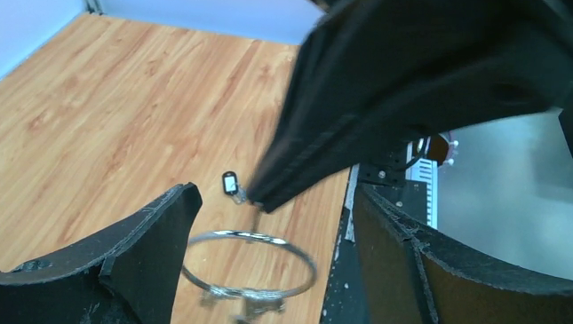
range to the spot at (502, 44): 9.1 cm
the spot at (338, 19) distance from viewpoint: 12.6 cm
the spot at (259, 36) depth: 91.6 cm
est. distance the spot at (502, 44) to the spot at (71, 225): 57.9 cm
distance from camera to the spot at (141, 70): 76.6 cm
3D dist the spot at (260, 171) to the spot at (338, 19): 6.9 cm
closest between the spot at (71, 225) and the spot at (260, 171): the spot at (260, 171)
